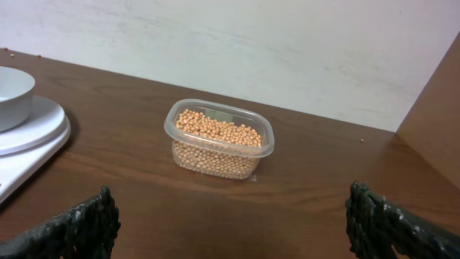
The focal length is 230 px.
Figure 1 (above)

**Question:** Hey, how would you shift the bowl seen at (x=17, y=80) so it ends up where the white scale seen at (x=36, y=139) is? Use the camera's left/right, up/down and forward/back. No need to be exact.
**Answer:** 47mm right, 77mm down, 26mm back.

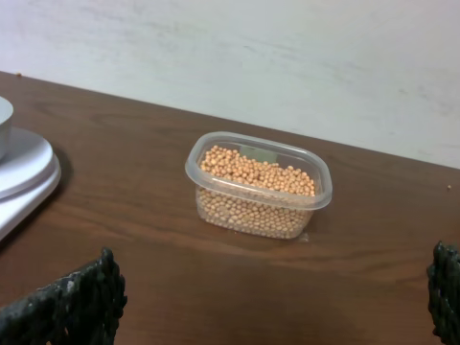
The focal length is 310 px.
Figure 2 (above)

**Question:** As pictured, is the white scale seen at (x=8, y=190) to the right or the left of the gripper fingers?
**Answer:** Left.

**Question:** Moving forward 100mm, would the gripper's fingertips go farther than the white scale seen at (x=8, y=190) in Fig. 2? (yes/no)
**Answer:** No.

